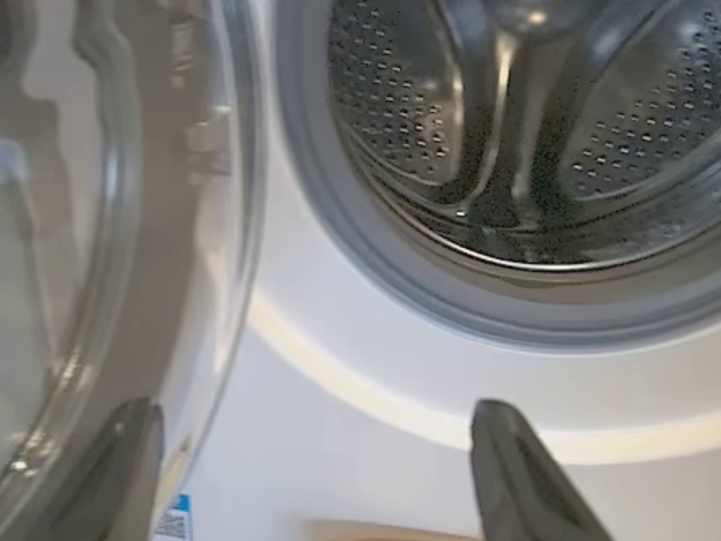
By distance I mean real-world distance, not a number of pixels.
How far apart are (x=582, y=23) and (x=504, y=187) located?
0.097 metres

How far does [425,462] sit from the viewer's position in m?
0.536

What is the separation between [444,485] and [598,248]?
191 millimetres

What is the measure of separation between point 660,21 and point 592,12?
1.34 inches

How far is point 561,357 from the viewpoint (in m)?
0.502

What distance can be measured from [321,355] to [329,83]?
0.578ft

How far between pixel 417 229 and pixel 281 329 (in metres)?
0.108

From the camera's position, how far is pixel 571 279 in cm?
48.7

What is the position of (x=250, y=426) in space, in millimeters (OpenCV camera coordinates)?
(-77, 108, 543)

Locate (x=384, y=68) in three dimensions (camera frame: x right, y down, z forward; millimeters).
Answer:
(12, -108, 436)

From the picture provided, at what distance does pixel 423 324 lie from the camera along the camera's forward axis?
1.649 feet

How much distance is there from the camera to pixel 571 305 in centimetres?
48.9

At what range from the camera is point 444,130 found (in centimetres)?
45.2

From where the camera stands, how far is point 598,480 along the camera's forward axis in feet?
1.712

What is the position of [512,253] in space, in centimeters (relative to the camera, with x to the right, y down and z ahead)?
(9.1, -1.0, 48.7)

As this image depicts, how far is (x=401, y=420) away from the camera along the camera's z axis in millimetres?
524

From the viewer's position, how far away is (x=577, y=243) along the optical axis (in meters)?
0.478
